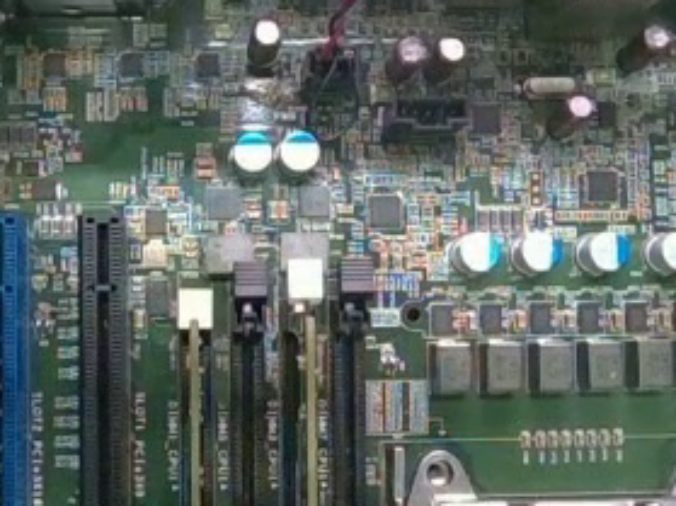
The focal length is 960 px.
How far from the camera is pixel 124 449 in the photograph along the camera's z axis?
18.9 cm

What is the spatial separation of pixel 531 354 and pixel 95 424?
89 millimetres

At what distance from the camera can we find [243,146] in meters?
0.190

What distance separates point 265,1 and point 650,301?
4.01 inches

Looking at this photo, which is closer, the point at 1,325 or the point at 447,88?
the point at 1,325

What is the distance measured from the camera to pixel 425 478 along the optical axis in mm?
196

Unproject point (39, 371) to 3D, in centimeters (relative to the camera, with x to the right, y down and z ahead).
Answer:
(-6.0, 2.4, 18.9)

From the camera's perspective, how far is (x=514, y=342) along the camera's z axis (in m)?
0.199

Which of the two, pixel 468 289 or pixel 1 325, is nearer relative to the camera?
pixel 1 325

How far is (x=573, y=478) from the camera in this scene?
20.1 cm

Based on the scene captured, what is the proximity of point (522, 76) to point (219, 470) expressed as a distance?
0.103 m

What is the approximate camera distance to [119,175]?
0.638 ft

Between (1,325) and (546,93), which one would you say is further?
(546,93)

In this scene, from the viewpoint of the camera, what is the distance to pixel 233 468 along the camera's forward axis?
0.191m

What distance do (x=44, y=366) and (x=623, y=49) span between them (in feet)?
0.448

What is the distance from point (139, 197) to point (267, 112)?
0.104 feet

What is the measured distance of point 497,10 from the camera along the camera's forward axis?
20.7 cm

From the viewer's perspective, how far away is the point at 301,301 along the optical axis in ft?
0.594

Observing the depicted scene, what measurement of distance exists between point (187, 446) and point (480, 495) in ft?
0.199

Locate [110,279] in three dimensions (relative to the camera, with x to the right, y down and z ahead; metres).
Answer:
(-0.045, 0.005, 0.188)

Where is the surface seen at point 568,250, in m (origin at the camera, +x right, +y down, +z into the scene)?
(0.047, 0.000, 0.205)
